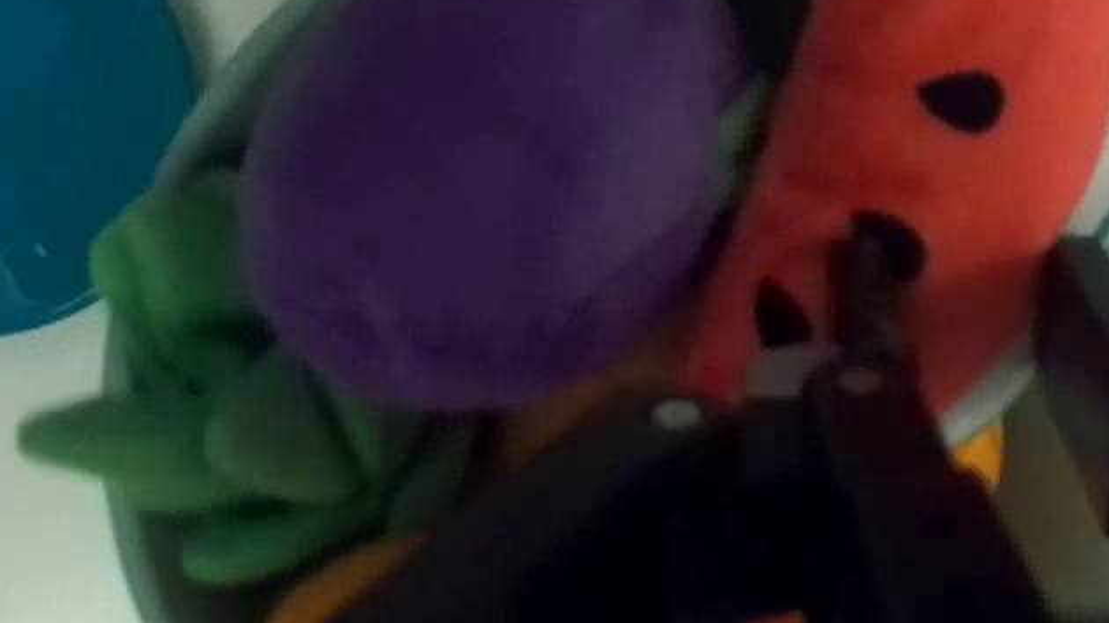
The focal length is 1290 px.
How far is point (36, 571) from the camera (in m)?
0.29
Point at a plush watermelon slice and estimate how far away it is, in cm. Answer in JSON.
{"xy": [965, 111], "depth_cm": 15.1}
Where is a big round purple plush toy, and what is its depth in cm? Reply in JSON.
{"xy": [486, 164], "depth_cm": 15.3}
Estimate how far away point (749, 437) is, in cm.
12.5
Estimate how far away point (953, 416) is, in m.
0.16
